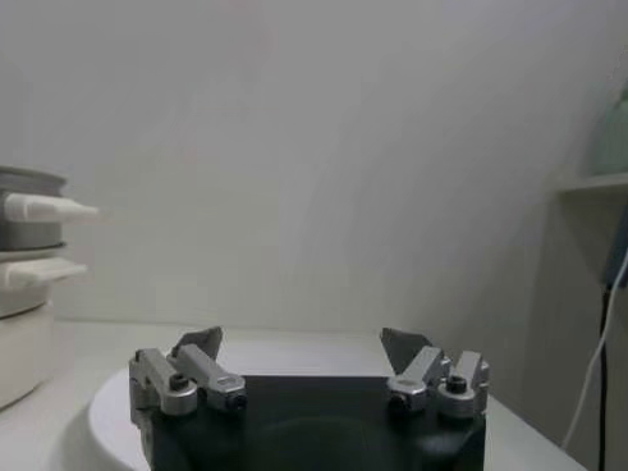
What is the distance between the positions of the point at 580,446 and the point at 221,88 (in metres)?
0.998

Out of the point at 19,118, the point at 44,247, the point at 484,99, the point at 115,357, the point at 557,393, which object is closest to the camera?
the point at 44,247

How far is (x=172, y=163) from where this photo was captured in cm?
69.8

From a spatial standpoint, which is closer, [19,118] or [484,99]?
[19,118]

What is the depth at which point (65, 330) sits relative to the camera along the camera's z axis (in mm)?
622

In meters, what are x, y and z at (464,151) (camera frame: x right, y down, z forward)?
(0.280, -0.157, 0.805)

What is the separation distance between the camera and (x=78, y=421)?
0.363 m

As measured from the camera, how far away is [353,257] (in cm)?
77.5

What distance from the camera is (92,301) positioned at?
0.690 metres

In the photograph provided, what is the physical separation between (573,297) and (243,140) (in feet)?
2.388

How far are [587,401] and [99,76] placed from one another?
111.9 cm

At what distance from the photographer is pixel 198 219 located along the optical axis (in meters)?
0.715

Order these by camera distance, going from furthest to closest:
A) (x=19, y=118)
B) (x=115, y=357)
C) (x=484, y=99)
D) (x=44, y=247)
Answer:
(x=484, y=99)
(x=19, y=118)
(x=115, y=357)
(x=44, y=247)

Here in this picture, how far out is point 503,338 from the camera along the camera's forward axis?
85.4 centimetres

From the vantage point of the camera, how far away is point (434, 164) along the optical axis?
0.794 meters

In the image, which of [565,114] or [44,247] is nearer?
[44,247]

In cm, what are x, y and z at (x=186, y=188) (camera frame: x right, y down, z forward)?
(-22.1, -8.0, 70.5)

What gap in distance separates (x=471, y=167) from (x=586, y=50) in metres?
0.319

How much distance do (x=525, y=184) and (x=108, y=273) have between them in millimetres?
789

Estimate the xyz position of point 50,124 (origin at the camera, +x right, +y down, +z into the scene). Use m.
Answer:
(-0.441, -0.185, 0.666)

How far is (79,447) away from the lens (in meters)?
0.323

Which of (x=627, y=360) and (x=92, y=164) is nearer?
(x=92, y=164)

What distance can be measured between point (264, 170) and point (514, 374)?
64.1 centimetres
